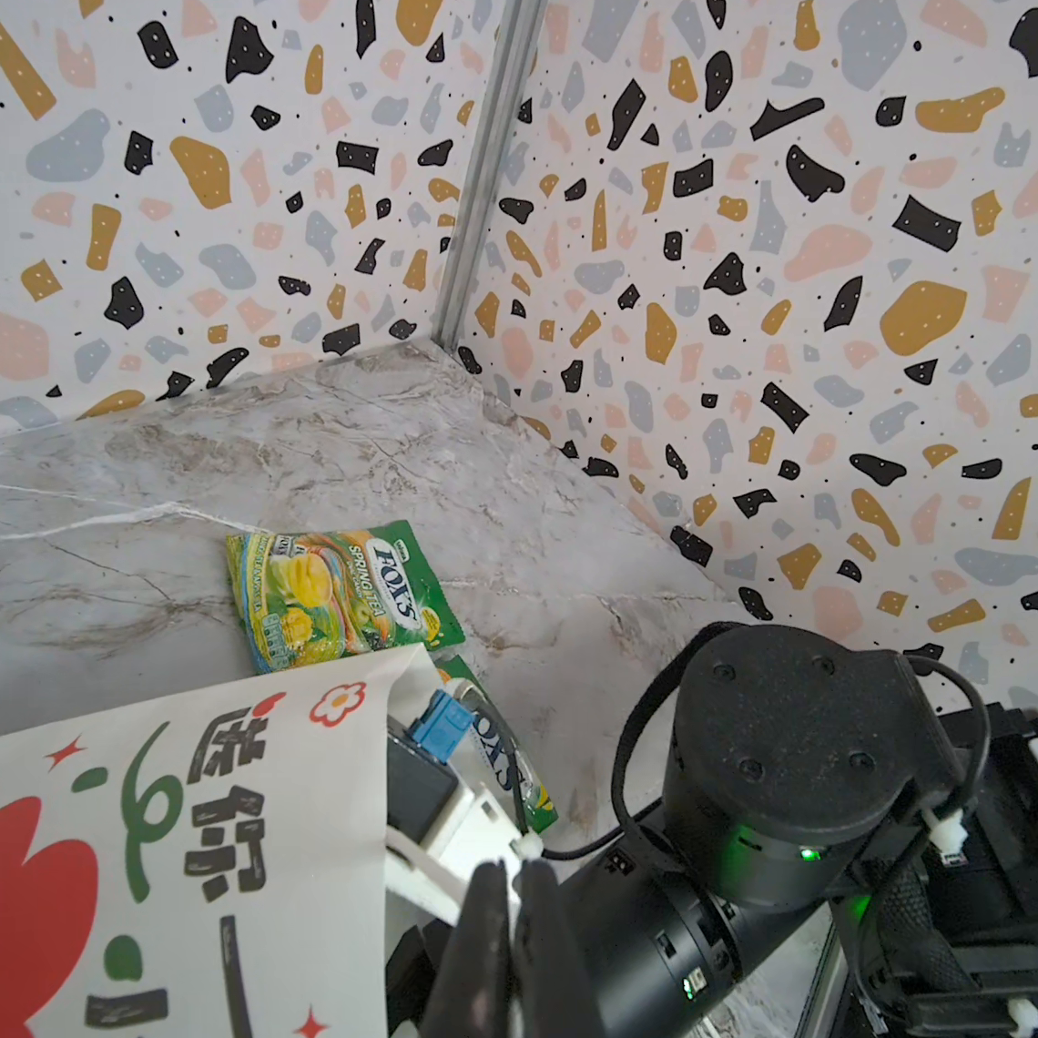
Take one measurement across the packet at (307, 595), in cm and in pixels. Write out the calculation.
True size: about 16.4 cm
Edge pixels: (237, 605), (436, 579)
Size in the image = sqrt((436 - 237)^2 + (605 - 579)^2) = 201 px
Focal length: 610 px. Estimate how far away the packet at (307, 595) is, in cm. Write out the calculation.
Distance = focal length * true size / size in the image = 610 * 16.4 / 201 = 49.8 cm
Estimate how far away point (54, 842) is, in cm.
17.6
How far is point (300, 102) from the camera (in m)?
0.542
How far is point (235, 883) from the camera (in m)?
0.152
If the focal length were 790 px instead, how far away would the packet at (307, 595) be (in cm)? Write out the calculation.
Distance = focal length * true size / size in the image = 790 * 16.4 / 201 = 64.5 cm
